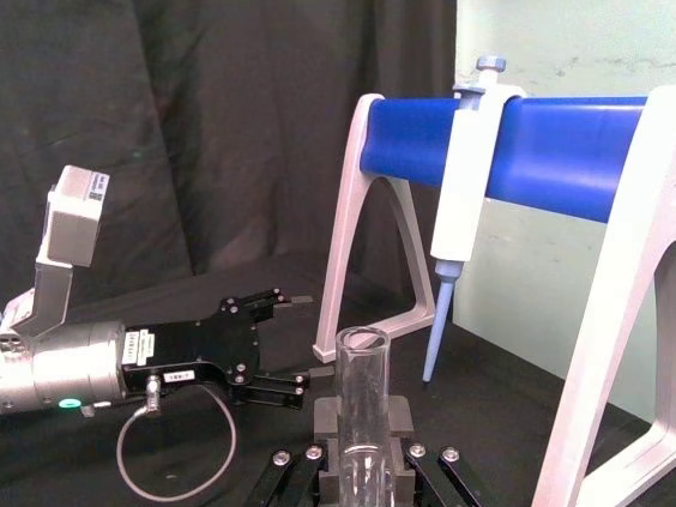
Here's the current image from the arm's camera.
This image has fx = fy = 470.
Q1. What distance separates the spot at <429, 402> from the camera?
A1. 45.2 cm

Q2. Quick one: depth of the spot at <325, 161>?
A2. 81.4 cm

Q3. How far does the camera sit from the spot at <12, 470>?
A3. 38.6 cm

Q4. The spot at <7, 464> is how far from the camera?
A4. 39.2 cm

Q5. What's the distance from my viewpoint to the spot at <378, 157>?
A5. 44.9 cm

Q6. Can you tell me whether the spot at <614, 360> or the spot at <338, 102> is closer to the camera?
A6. The spot at <614, 360>

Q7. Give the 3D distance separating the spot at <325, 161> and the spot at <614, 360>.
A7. 61.8 cm

